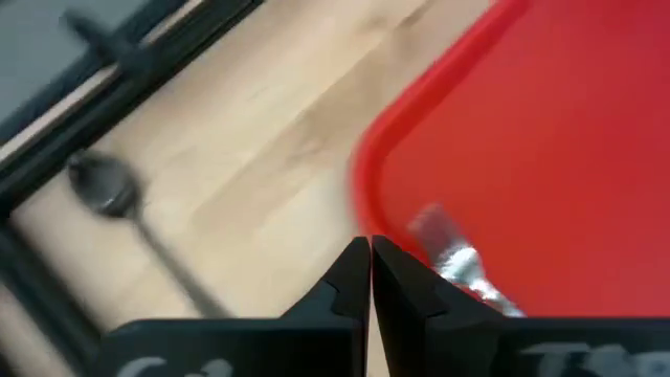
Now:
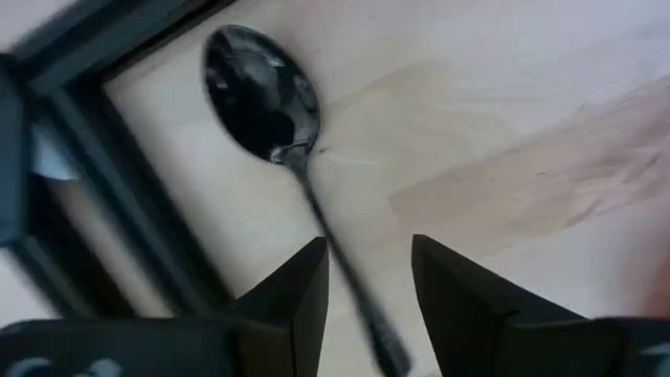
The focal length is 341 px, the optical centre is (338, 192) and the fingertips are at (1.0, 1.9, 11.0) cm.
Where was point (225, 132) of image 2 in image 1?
[86, 210]
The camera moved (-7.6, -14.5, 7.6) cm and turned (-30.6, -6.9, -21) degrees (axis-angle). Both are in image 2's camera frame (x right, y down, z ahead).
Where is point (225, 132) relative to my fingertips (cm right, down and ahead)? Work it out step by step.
Match in image 1: (86, 210)
Lens distortion: small
Without the rotation = (86, 210) rotated by (30.6, 6.9, 21) degrees = (149, -77)
Disparity in y = -77 - 132 = -209 px
Pixels from centre = -77 - 192 = -269 px
Depth = (focal length · move down - pixels from centre · move ahead) / disparity = (341 · (-14.5) - (-269) · 7.6) / (-209) = (-4944.5 - (-2044.4)) / (-209) = -2900.1 / (-209) = 13.9 cm
Right of the camera = (x - centre x) · depth / focal length = (225 - 338) · 13.9 / 341 = -4.6 cm
Down from the camera = (y - centre y) · depth / focal length = (132 - 192) · 13.9 / 341 = -2.4 cm
From the fingertips = (right, down, depth) - fingertips = (-4.6, -2.4, 13.9) - (1.0, 1.9, 11.0) = (-5.6, -4.3, 2.9) cm
Would the fingertips close on that exact spot? no
